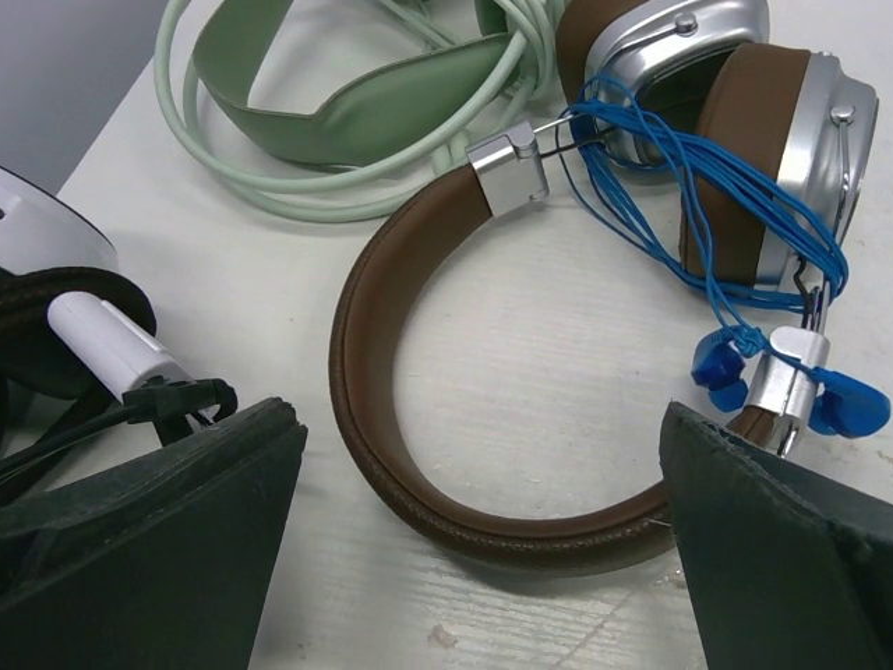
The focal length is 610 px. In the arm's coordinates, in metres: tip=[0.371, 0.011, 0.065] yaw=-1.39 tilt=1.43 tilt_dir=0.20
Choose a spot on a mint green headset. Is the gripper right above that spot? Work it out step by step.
Mint green headset: pixel (434, 90)
Where the gripper would land: (493, 484)
Error right in the image ≈ -0.023 m
Error up in the image ≈ 0.148 m
Image right, in the arm's axes = (cos(yaw), sin(yaw)) = (cos(-1.39), sin(-1.39)) = (0.180, -0.984)
Image up, in the arm's axes = (-sin(yaw), cos(yaw)) = (0.984, 0.180)
Move = error right * image right + error up * image up = -0.023 * (0.180, -0.984) + 0.148 * (0.984, 0.180) = (0.141, 0.049) m
New position = tip + move = (0.371, 0.011) + (0.141, 0.049) = (0.512, 0.060) m
Length of the move = sqrt(0.141^2 + 0.049^2) = 0.149 m
Lined up (within 0.02 m)? 0.149 >= 0.02, so no
